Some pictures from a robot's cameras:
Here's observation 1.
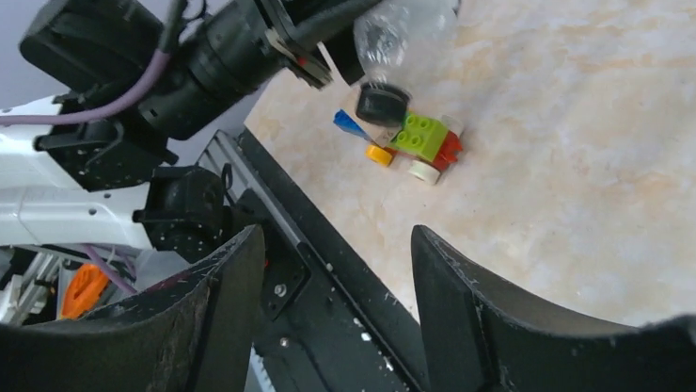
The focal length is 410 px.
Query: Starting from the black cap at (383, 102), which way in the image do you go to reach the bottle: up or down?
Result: up
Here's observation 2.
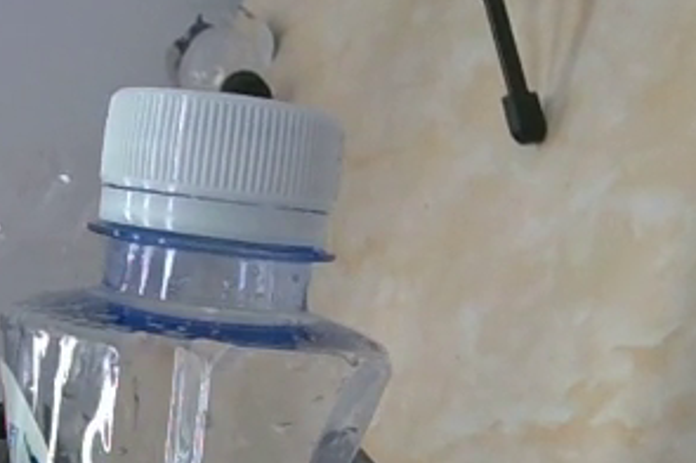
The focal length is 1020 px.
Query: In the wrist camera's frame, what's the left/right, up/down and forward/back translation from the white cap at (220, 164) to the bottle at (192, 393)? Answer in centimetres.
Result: left by 0.3 cm, then down by 2.7 cm, then back by 0.7 cm
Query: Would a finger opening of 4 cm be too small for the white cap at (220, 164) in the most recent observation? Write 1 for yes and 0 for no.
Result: 0
